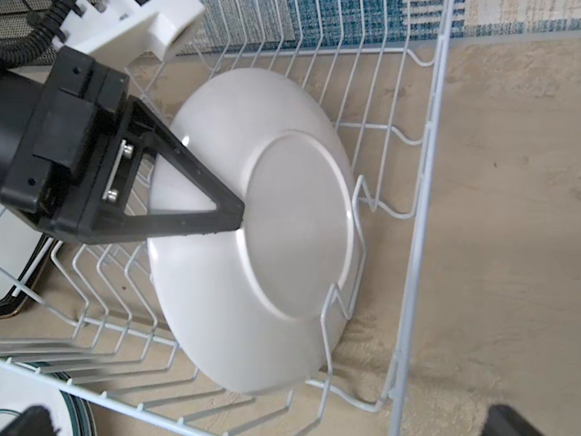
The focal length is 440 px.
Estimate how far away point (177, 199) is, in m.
0.229
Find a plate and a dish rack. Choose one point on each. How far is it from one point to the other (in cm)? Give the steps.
Plate: at (243, 284), depth ≈ 23.9 cm
Dish rack: at (338, 13), depth ≈ 54.9 cm
Offset in the image plane ≈ 27.0 cm
Depth offset = 54.9 − 23.9 = 31.0 cm
Total distance = √(offset in the image plane² + depth offset²) = √(27.0² + 31.0²) = 41.1 cm
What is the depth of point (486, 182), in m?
0.378
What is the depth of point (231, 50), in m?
0.637
